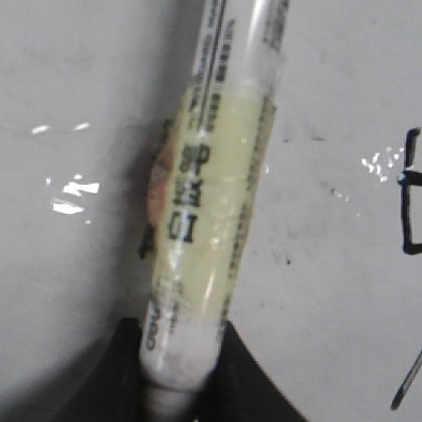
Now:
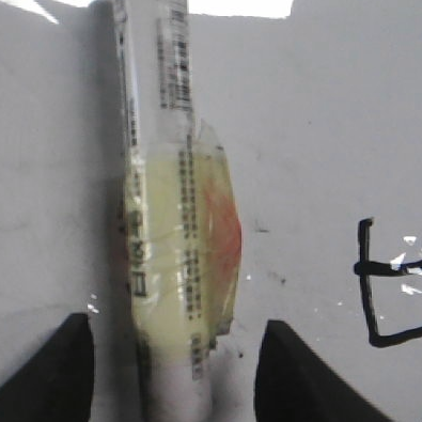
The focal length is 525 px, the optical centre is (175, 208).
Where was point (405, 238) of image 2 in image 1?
out of view
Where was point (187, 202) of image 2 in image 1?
moved
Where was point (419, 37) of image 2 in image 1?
out of view
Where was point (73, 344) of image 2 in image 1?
on the gripper
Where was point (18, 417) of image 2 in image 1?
on the gripper
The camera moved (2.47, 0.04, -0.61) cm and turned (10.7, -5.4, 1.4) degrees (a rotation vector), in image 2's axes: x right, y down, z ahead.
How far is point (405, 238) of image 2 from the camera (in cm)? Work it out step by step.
In image 1: out of view, so can't triangulate
Depth by eye ≈ 14.4 cm
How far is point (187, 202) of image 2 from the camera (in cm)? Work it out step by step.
In image 1: it moved, so can't triangulate
Depth by eye ≈ 10.1 cm
